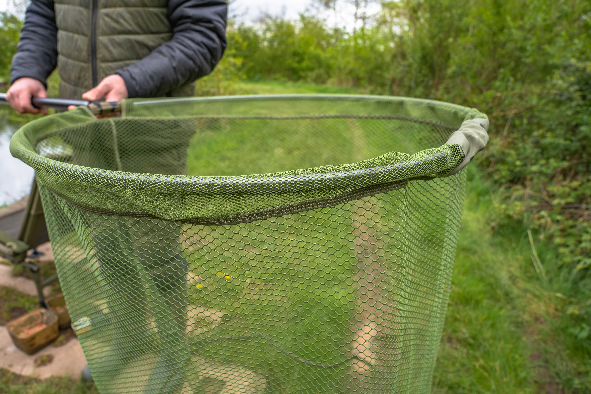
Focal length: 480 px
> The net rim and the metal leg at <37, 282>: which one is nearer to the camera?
The net rim.
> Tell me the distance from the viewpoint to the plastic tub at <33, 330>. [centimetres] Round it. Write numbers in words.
One hundred eighty-two centimetres.
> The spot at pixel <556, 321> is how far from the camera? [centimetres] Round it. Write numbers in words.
One hundred eighty-nine centimetres.
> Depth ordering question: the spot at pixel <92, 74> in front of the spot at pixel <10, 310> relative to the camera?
Yes.
